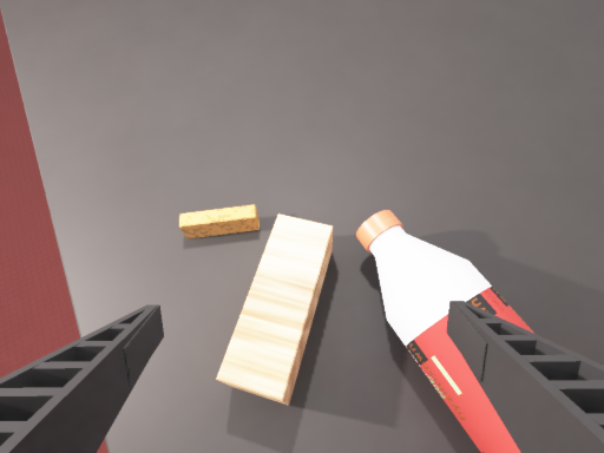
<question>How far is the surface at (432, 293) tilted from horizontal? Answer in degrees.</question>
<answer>roughly 21 degrees</answer>
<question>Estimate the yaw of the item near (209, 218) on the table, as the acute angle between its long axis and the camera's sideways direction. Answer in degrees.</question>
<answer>roughly 7 degrees</answer>
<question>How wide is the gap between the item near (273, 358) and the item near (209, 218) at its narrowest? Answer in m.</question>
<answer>roughly 0.022 metres</answer>
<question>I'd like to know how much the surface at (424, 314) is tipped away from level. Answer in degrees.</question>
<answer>roughly 41 degrees</answer>
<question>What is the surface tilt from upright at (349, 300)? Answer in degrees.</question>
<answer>roughly 90 degrees</answer>
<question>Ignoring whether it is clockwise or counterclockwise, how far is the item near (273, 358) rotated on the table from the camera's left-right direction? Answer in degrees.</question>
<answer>roughly 74 degrees</answer>
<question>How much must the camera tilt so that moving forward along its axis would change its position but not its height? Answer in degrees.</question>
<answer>roughly 60 degrees</answer>
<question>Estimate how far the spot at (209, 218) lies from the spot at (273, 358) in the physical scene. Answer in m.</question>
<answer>roughly 0.121 metres</answer>
